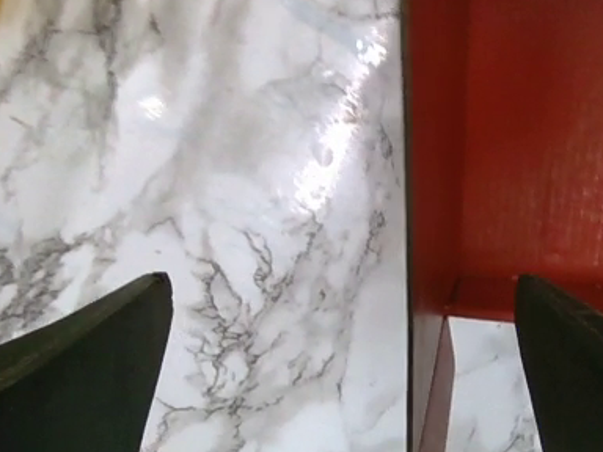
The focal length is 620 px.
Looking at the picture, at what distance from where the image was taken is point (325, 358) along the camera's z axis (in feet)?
0.944

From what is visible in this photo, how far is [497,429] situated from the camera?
0.274 m

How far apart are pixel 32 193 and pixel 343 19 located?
0.565 feet

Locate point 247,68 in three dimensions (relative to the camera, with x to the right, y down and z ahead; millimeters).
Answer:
(-21, -61, 241)

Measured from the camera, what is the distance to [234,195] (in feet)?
0.875

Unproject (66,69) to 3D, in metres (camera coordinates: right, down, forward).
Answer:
(-0.098, -0.066, 0.267)

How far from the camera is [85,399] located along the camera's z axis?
0.111 metres

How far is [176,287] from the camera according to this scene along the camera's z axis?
0.297 m

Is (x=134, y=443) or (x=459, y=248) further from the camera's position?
(x=459, y=248)

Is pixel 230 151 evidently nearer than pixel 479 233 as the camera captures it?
No

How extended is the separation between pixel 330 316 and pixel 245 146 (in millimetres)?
84

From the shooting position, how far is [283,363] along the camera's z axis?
296 millimetres

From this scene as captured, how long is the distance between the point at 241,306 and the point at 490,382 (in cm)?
11.8

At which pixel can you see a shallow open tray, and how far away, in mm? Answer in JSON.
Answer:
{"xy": [575, 126], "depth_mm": 209}

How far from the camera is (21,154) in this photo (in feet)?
0.963

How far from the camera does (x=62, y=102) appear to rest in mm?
275

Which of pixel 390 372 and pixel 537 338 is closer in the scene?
pixel 537 338

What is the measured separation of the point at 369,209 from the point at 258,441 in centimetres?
14.8
